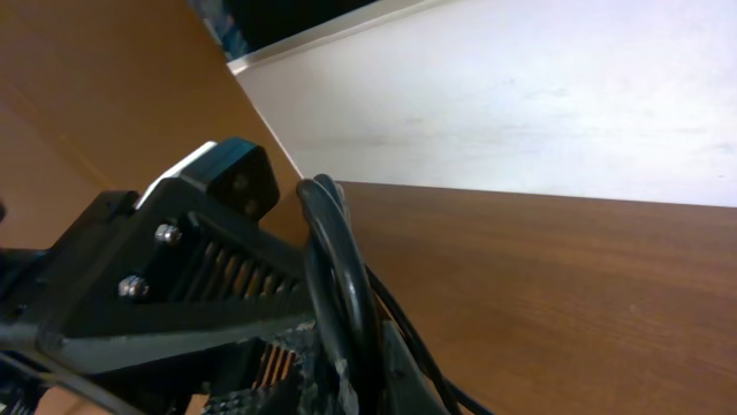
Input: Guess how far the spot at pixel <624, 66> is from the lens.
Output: That's 46.7 cm.
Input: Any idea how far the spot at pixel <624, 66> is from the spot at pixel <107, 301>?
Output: Roughly 57.6 cm.
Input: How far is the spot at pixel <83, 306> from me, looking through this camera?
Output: Roughly 9.9 cm.
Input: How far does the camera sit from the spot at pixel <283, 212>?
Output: I'd estimate 106.9 cm.
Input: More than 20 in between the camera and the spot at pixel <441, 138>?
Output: Yes.
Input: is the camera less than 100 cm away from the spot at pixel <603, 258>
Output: Yes.
